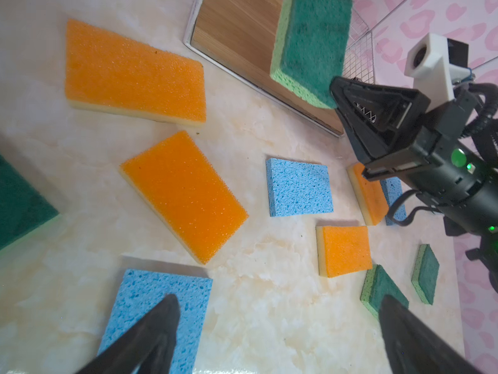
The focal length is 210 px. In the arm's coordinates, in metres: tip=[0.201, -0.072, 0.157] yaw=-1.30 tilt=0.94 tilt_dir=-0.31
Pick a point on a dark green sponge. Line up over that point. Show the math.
Dark green sponge: at (310, 48)
Spot straight below the gripper: (188, 278)
Error right in the image ≈ 0.048 m
Error up in the image ≈ 0.180 m
Image right, in the arm's axes = (cos(yaw), sin(yaw)) = (cos(-1.30), sin(-1.30)) = (0.267, -0.964)
Image up, in the arm's axes = (-sin(yaw), cos(yaw)) = (0.964, 0.267)
Move = error right * image right + error up * image up = 0.048 * (0.267, -0.964) + 0.180 * (0.964, 0.267) = (0.186, 0.002) m
Target = tip + move = (0.201, -0.072) + (0.186, 0.002) = (0.387, -0.070) m
Distance to move = sqrt(0.186^2 + 0.002^2) = 0.186 m
Lined up already (within 0.02 m)? 0.186 >= 0.02, so no
